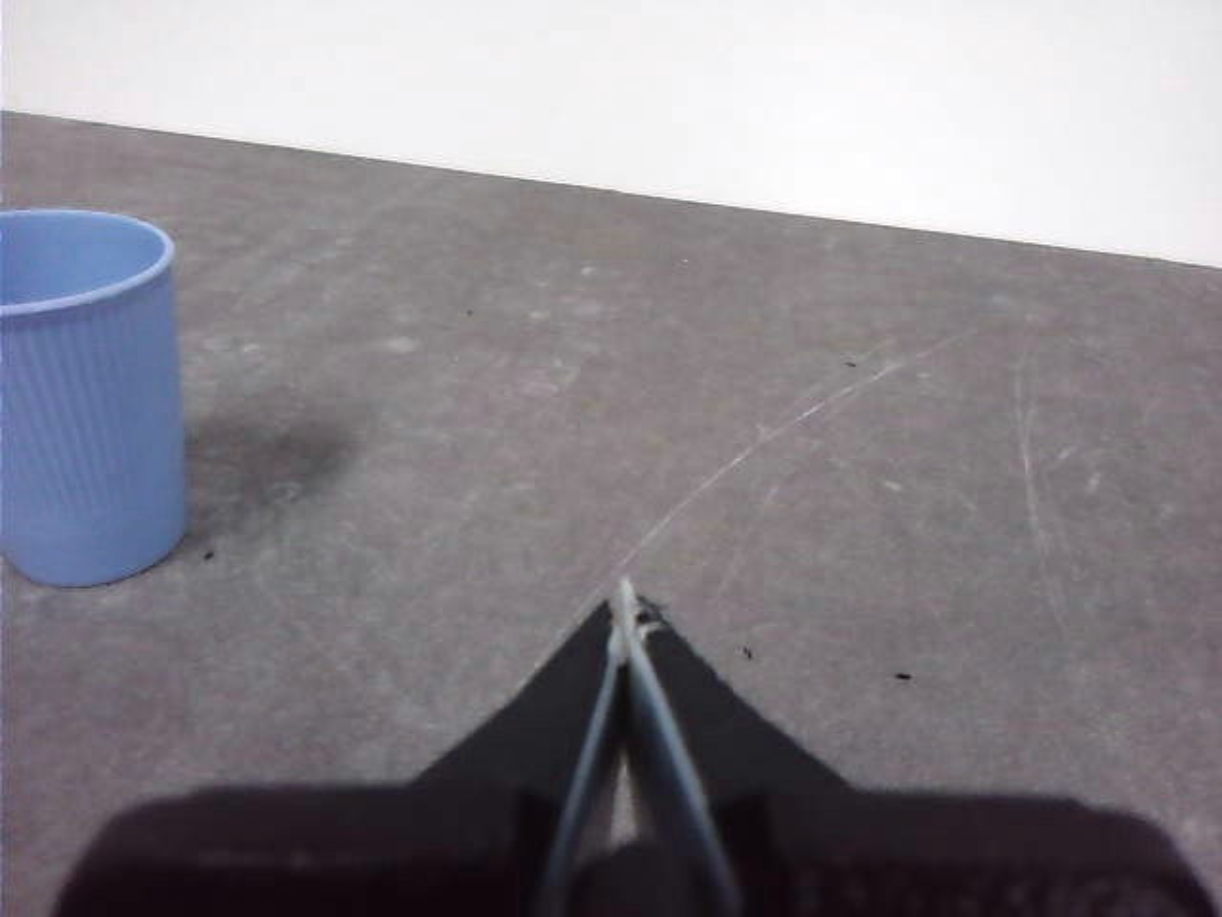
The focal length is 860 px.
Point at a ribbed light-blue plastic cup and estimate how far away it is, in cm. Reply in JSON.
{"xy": [90, 421], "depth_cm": 25.5}
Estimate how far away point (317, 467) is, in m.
0.360
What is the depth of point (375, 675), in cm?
27.1
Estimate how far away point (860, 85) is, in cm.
65.8
